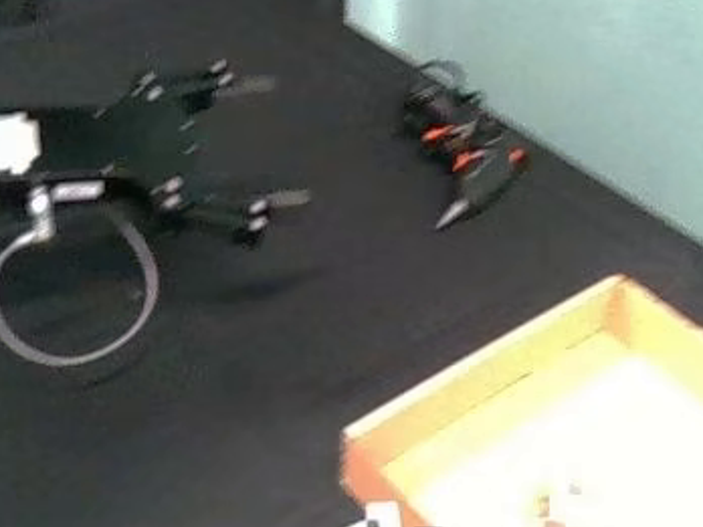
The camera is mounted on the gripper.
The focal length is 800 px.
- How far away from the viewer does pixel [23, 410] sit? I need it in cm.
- 40.2 centimeters
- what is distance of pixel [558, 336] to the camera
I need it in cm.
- 44.7 centimeters
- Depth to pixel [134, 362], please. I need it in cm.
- 43.3 centimeters
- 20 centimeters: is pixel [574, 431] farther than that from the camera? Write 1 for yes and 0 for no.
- 1
